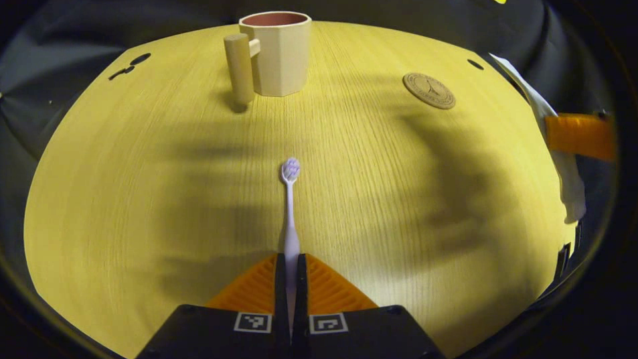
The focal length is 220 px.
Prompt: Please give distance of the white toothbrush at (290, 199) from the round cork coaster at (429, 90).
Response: 0.282 m

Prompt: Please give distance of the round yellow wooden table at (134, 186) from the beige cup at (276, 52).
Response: 0.210 m

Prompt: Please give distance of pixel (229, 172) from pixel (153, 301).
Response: 0.152 m

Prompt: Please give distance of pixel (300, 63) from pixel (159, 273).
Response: 0.272 m

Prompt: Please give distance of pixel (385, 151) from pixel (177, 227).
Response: 0.209 m

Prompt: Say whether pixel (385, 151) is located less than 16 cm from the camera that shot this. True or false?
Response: False

